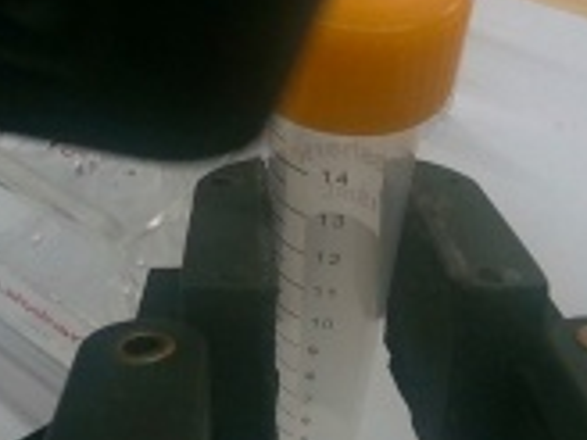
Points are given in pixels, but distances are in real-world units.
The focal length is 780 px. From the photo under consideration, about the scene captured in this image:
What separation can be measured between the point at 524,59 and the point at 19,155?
8.22 inches

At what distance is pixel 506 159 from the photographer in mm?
261

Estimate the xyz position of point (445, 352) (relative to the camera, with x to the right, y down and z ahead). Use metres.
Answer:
(0.015, 0.013, 0.079)

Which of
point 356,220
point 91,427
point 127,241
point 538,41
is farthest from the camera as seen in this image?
point 538,41

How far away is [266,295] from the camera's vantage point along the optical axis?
0.249ft

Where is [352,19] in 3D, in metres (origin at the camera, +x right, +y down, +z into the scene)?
(0.005, -0.017, 0.066)

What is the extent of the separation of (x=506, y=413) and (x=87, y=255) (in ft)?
0.32

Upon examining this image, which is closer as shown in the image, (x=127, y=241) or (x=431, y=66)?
(x=431, y=66)

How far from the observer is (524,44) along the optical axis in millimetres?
307

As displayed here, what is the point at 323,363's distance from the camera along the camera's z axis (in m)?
0.10

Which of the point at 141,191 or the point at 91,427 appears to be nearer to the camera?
the point at 91,427

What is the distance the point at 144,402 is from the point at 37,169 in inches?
3.99

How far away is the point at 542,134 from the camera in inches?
10.68

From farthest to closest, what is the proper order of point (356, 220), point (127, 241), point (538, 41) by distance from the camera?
point (538, 41) > point (127, 241) > point (356, 220)

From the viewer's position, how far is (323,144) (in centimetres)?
7.3

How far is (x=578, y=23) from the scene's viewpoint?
1.042 ft

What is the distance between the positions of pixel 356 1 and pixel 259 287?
0.092ft

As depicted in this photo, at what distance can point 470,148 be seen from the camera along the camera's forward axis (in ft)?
0.87

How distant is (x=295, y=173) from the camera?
0.08m

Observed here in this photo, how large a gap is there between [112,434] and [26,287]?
13.9 centimetres

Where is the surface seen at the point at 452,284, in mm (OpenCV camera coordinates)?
(16, 6, 77)

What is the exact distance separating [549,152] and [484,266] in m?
0.20
